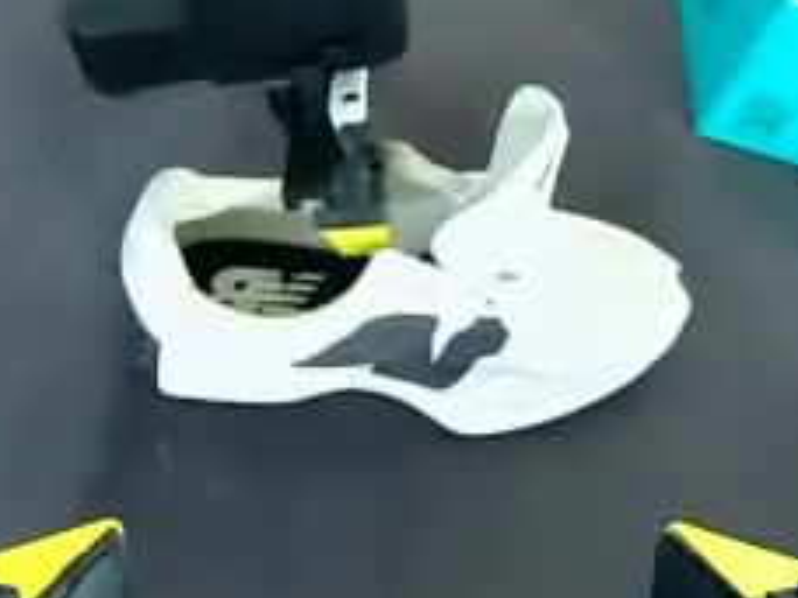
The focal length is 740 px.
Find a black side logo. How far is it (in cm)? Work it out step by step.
Pixel: (390, 351)
Endpoints: (331, 347), (492, 356)
Apparent size = √((492 - 331)² + (356 - 347)²) = 161 px
Actual size ≈ 7.6 cm
Distance from the camera = focal length × actual size / apparent size = 740 × 7.6 / 161 = 34.9 cm
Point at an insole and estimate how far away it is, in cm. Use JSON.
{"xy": [271, 281], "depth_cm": 36.4}
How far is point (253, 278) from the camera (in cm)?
36.4
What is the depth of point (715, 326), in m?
0.428
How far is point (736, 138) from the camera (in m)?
0.497
